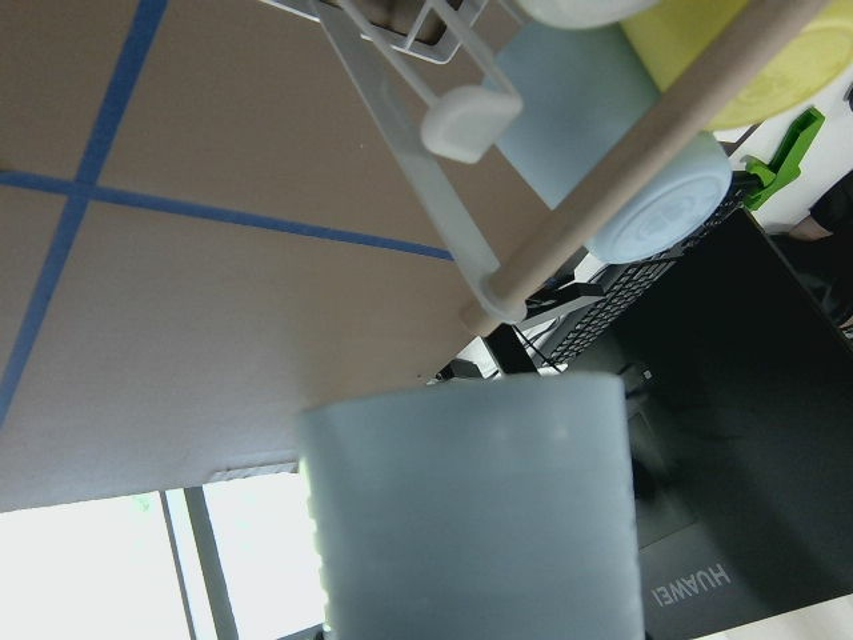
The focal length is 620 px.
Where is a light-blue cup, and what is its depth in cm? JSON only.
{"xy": [467, 520], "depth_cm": 9.6}
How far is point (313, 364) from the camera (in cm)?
55.3
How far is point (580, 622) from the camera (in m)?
0.099
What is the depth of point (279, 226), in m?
0.384
